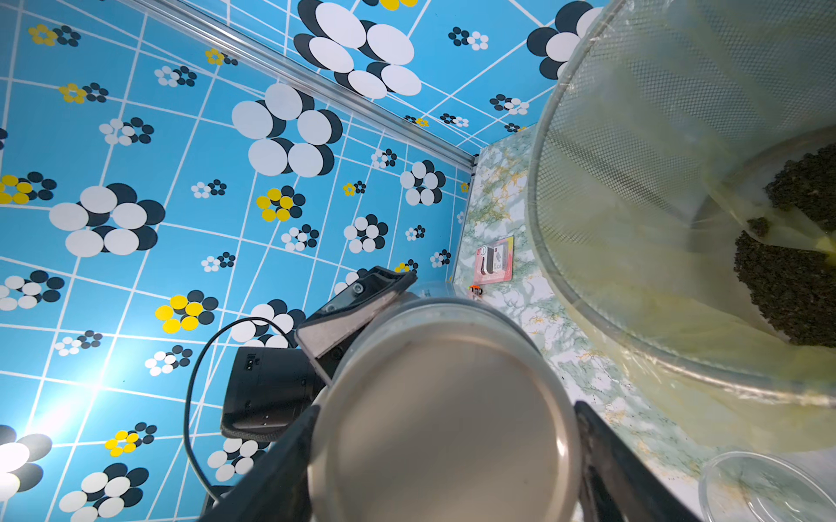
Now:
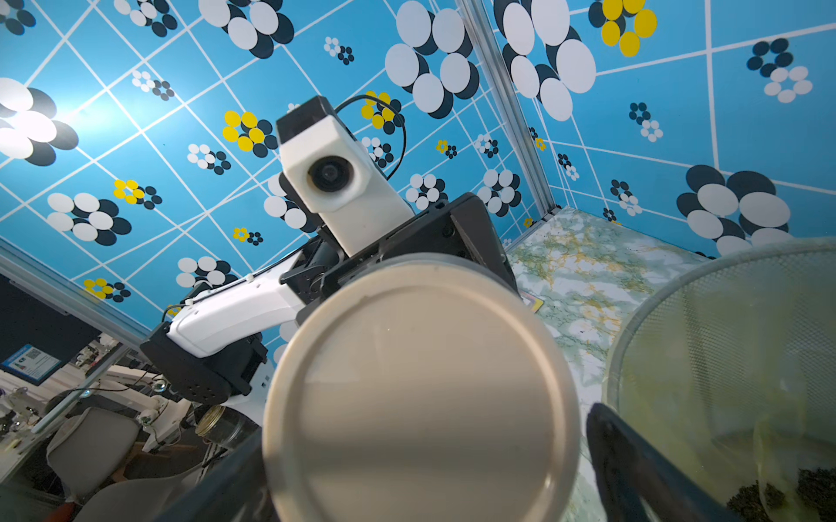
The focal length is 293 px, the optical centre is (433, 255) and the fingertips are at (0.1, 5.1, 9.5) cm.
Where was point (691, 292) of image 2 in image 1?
[555, 132]
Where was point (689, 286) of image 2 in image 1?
[550, 129]
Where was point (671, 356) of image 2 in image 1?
[588, 191]
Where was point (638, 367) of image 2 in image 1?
[561, 223]
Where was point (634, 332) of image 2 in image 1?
[535, 199]
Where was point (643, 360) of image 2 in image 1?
[564, 215]
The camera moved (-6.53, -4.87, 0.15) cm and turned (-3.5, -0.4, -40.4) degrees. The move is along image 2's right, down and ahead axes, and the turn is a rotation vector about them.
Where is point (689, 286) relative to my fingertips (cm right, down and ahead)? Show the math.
Same point in image 1: (550, 129)
Lens distortion: small, but non-square pixels can throw off triangulation
Estimated depth ≈ 24.9 cm
Right of the camera = (x - centre x) * depth / focal length = (689 - 433) * 24.9 / 293 = 21.8 cm
Down from the camera = (y - centre y) * depth / focal length = (286 - 255) * 24.9 / 293 = 2.6 cm
From the fingertips = (right, down, depth) - fingertips = (21.8, 2.6, 24.9) - (0.1, 5.1, 9.5) = (21.7, -2.5, 15.4) cm
Between the fingers? no
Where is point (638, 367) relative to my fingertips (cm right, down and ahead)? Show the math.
Same point in image 1: (561, 223)
Lens distortion: small
With the camera's turn undone = (561, 223) rotated by (3.5, 0.4, 40.4) degrees = (559, 298)
Shift in x = 559 - 638 = -79 px
Pixels from centre = 559 - 433 = 126 px
Depth = (focal length * move right - pixels from centre * move ahead) / shift = (293 * (-6.53) - 126 * 0.15) / (-79) = (-1913.29 - 18.9) / (-79) = -1932.19 / (-79) = 24.5 cm
Right of the camera ≈ 17.1 cm
Down from the camera ≈ 8.8 cm
From the fingertips = (right, down, depth) - fingertips = (17.1, 8.8, 24.5) - (0.1, 5.1, 9.5) = (17.0, 3.7, 15.0) cm
Between the fingers? no
